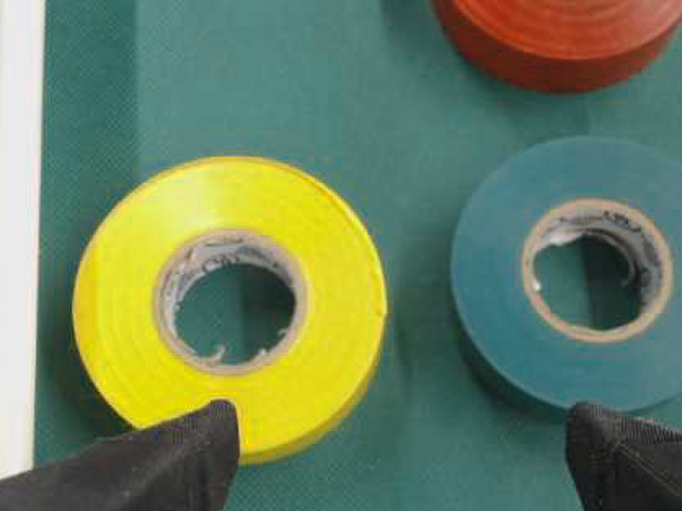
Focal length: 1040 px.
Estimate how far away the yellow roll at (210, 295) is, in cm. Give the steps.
Actual span ≈ 7.3 cm
Endpoints: (85, 254), (379, 351)
Span in the image = √((379 − 85)² + (351 − 254)²) = 310 px
Distance = focal length × actual span ÷ span in the image = 1040 × 7.3 ÷ 310 = 24.5 cm
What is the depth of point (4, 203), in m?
0.22
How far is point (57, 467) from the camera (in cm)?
12.4
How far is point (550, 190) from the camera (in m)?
0.26
